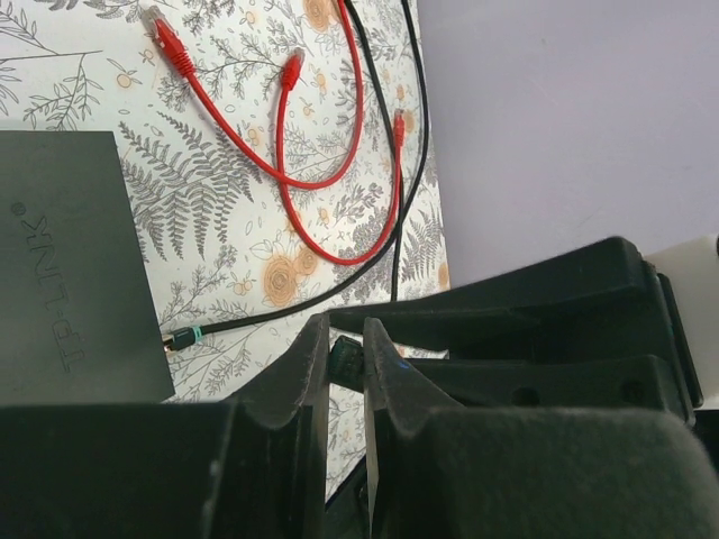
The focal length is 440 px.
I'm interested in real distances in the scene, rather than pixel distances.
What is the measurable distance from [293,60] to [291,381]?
36.3 cm

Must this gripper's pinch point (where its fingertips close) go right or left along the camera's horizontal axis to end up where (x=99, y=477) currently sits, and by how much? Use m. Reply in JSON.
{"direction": "left", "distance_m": 0.016}

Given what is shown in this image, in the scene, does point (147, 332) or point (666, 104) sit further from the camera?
point (666, 104)

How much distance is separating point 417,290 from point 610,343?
1.480ft

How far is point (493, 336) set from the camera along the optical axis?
19.9cm

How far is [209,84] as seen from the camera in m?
0.321

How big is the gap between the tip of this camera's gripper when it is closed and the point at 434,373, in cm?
4.2

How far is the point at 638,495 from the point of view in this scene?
3.0cm

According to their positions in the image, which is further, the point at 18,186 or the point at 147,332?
the point at 147,332

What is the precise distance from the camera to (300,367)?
0.097 metres

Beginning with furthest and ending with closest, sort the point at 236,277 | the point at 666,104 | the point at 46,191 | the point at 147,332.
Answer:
the point at 666,104 → the point at 236,277 → the point at 147,332 → the point at 46,191

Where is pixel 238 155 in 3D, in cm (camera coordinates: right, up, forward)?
(-8.8, 9.2, 34.4)

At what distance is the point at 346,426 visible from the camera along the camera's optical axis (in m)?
0.472

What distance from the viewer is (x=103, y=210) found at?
234mm

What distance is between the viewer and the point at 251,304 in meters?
0.357

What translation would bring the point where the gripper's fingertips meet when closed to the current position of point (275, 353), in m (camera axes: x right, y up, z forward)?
(-0.063, -0.051, 0.232)

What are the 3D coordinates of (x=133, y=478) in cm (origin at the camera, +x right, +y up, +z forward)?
(-1.5, -1.4, 3.0)

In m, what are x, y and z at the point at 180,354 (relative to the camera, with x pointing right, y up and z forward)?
(-0.118, -0.056, 0.303)

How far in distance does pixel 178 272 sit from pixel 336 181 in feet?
0.628

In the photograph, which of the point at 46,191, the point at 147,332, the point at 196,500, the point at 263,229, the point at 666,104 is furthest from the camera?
the point at 666,104

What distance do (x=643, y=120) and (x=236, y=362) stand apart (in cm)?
56.7

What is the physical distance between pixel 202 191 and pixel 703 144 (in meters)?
0.583

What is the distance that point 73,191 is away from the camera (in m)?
0.222

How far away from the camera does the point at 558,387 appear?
5.92 inches

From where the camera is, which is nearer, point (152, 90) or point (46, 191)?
point (46, 191)

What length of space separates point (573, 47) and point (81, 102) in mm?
575

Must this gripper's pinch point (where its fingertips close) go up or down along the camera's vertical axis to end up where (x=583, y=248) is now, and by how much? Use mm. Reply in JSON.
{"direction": "up", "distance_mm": 27}
